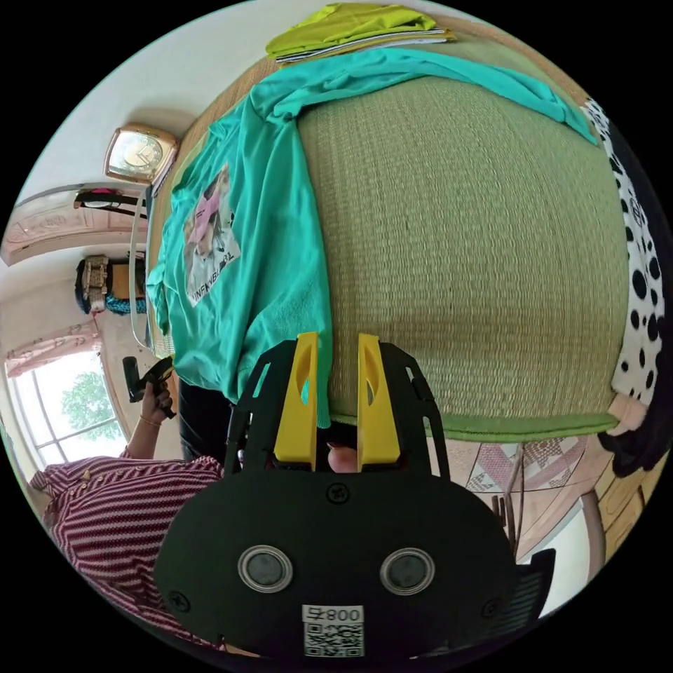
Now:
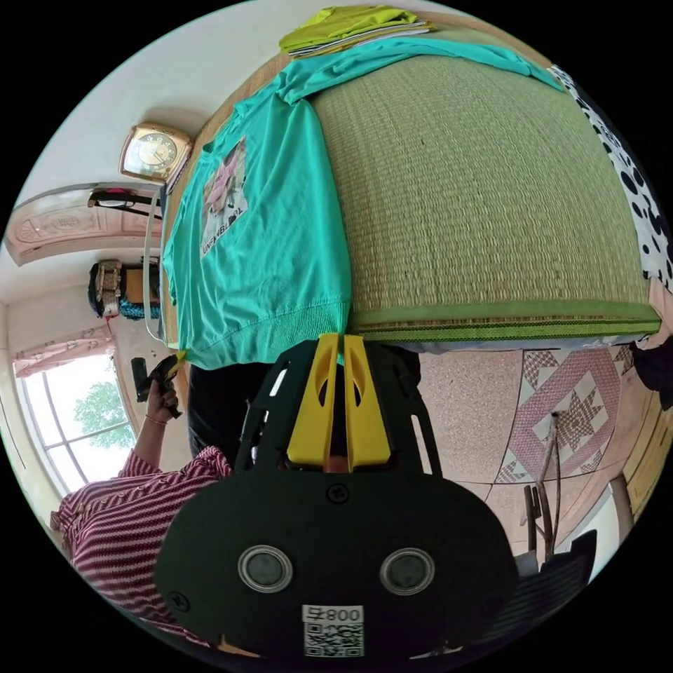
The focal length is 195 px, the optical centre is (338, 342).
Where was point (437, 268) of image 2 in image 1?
hidden
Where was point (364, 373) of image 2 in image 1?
moved
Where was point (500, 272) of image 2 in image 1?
[449, 390]
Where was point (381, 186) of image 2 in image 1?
[354, 278]
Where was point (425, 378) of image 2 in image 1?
hidden
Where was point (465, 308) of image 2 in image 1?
hidden
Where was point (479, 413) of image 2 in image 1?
hidden
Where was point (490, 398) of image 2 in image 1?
hidden
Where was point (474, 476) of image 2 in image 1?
hidden
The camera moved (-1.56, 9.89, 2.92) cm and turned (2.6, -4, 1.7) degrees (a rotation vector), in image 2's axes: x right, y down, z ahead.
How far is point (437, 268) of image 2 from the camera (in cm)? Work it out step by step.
In image 1: hidden, so can't triangulate
Depth by eye ≈ 14.1 cm
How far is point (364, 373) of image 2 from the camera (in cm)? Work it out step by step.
In image 1: it moved, so can't triangulate
Depth by eye ≈ 9.0 cm
